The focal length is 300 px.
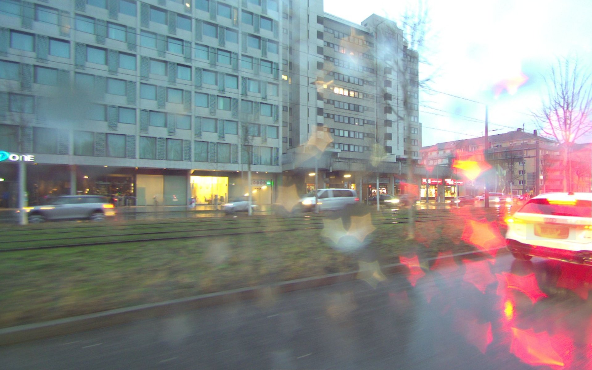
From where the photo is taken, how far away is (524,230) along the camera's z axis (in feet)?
18.3

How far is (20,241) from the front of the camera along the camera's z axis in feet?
24.5

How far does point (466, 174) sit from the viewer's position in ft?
205

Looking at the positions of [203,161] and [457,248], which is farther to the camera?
[203,161]

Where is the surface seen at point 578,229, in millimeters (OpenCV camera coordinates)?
(4641, 672, 5031)

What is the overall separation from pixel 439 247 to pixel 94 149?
3434 cm

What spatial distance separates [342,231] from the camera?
946 cm

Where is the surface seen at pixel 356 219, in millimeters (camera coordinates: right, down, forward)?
(2652, 1392, 13831)

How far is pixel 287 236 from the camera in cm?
846

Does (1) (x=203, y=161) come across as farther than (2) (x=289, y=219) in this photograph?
Yes

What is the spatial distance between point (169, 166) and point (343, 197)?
22310 millimetres

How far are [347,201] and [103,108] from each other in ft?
87.9

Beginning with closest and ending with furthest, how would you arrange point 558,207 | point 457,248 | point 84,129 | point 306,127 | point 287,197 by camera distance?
1. point 558,207
2. point 457,248
3. point 84,129
4. point 287,197
5. point 306,127

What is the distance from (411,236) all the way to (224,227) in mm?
6100

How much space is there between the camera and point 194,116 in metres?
36.0

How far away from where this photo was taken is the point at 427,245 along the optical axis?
23.6 feet

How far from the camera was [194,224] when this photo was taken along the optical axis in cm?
1140

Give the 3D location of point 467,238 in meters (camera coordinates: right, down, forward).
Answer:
(4.58, 1.34, 8.21)

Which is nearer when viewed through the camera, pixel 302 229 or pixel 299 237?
pixel 299 237

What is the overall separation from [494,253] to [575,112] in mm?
11837

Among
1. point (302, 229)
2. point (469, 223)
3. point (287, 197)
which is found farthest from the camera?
point (287, 197)

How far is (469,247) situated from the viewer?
7.01 m

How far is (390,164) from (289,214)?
37798 millimetres
